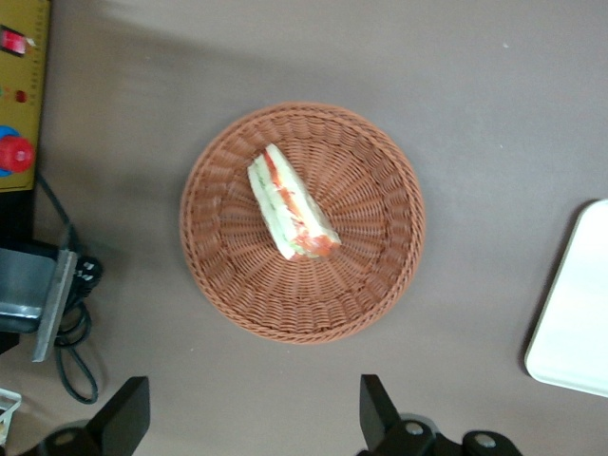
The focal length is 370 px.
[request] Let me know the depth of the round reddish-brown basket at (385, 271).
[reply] around 475 mm
